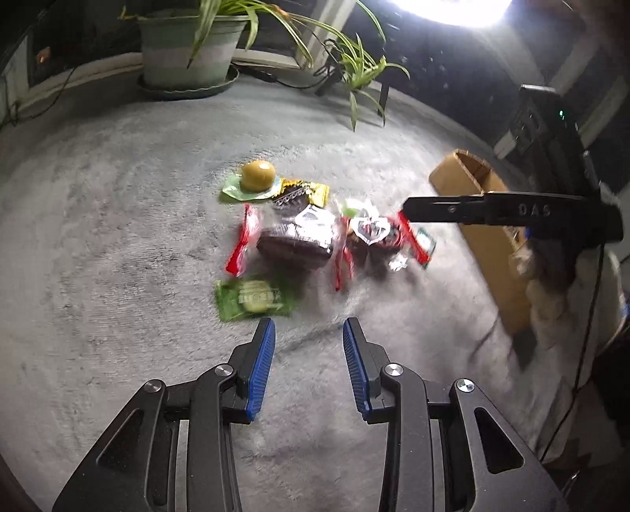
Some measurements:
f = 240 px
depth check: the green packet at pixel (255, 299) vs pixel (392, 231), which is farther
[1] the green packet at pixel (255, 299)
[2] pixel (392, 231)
[2] pixel (392, 231)
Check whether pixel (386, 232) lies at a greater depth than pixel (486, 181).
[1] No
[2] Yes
[1] No
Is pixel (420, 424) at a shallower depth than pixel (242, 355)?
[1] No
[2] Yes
[2] Yes
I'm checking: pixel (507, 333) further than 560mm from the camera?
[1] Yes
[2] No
[2] No
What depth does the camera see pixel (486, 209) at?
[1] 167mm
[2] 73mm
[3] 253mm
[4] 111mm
[4] 111mm
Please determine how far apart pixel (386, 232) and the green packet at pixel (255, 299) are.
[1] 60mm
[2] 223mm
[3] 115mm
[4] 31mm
[3] 115mm
